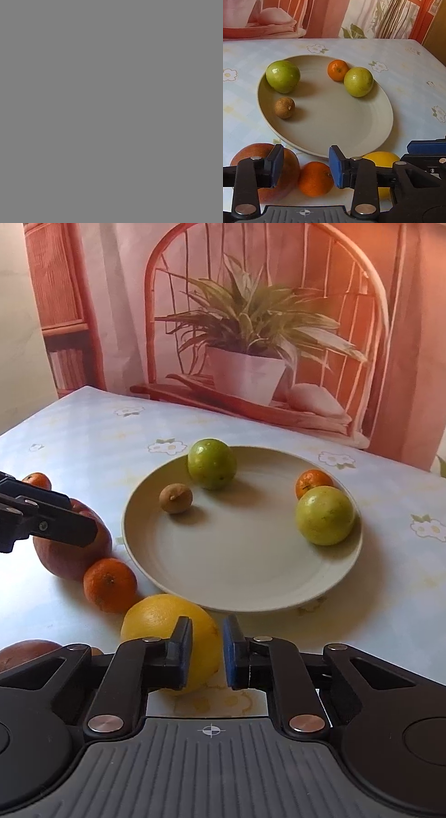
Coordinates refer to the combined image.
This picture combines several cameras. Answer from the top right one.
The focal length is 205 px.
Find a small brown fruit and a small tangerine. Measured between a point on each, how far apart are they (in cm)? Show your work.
Small brown fruit: at (285, 108), depth ~ 25.1 cm
Small tangerine: at (337, 70), depth ~ 32.4 cm
Offset across the image ~ 9.6 cm
Depth offset = 32.4 - 25.1 = 7.3 cm
Distance = sqrt(offset across the image**2 + depth offset**2) = sqrt(9.6**2 + 7.3**2) = 12.1 cm
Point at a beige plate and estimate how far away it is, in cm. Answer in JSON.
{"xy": [336, 132], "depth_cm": 26.7}
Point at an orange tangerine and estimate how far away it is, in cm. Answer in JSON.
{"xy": [315, 179], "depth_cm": 18.7}
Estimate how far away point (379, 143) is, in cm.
24.2
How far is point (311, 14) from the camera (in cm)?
51.2
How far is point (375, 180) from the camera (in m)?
0.079
